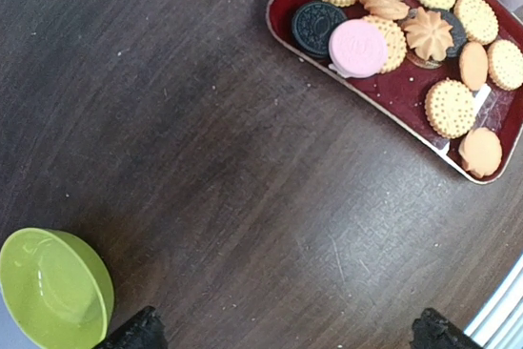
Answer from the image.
Question: To centre the red tray seen at (396, 92) in a zoomed-in view, which direction should the view window pan, right or left?
Answer: right

Question: After a left-right mirror of this image, would the part of the green bowl seen at (58, 290) sit in the left or right half?
Answer: right

Question: If this photo were rotated 180 degrees, which side would the red tray seen at (396, 92) be on, left or right?
Answer: left

